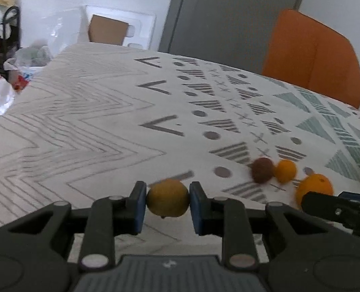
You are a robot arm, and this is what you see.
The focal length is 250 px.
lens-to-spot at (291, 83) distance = 71 centimetres
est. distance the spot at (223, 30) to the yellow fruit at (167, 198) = 162 centimetres
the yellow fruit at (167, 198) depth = 13 centimetres
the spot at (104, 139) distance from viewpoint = 22 centimetres
